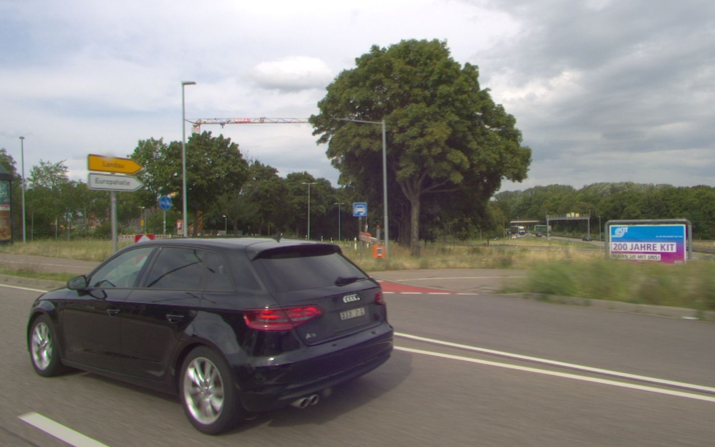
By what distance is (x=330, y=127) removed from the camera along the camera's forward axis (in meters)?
30.1

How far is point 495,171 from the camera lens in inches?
1089

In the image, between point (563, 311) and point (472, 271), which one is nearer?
point (563, 311)

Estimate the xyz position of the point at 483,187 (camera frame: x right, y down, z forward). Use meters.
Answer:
(9.72, -2.64, 35.26)

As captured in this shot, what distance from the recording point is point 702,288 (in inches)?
319

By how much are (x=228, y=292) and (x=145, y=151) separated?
2248 inches

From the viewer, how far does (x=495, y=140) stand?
24.2 m

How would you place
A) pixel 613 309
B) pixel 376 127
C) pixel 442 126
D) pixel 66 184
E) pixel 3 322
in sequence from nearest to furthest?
1. pixel 3 322
2. pixel 613 309
3. pixel 442 126
4. pixel 376 127
5. pixel 66 184

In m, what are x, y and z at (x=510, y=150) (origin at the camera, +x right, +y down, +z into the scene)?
(8.43, -3.84, 25.00)

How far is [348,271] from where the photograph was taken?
13.2 feet

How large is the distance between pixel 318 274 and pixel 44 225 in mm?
63823

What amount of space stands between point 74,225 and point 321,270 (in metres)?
65.5

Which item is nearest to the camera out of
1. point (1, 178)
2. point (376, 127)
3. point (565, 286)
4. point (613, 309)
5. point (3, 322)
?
point (3, 322)

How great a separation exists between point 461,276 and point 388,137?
12.6 m

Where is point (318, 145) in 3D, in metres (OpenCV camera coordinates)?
(-2.52, -4.96, 30.96)

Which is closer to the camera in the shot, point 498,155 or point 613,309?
point 613,309

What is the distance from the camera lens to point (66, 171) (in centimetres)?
5732

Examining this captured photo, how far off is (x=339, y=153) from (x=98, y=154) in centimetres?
1471

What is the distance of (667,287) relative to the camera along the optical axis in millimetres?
8364

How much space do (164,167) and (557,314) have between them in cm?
5402

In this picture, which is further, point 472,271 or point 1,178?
point 1,178

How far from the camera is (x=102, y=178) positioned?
40.7ft

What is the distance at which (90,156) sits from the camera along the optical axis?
1218 cm
